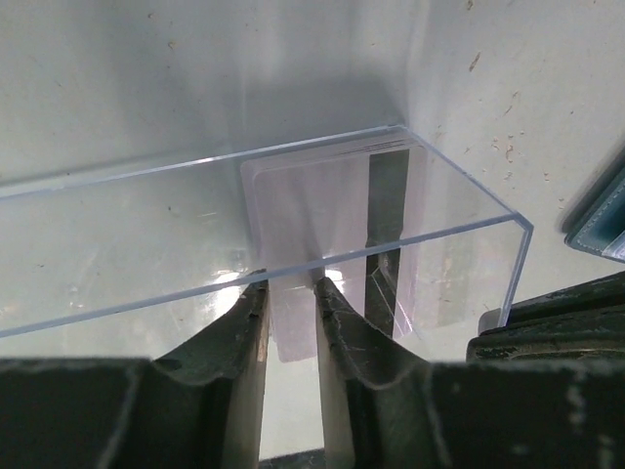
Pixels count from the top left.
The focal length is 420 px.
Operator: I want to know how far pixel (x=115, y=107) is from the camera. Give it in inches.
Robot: 4.6 inches
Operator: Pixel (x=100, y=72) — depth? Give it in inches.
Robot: 4.4 inches
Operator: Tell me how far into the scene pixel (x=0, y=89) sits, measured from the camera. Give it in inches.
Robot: 4.3 inches
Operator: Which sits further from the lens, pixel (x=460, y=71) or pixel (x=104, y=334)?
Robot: pixel (x=104, y=334)
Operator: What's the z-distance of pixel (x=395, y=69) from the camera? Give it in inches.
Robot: 5.2 inches
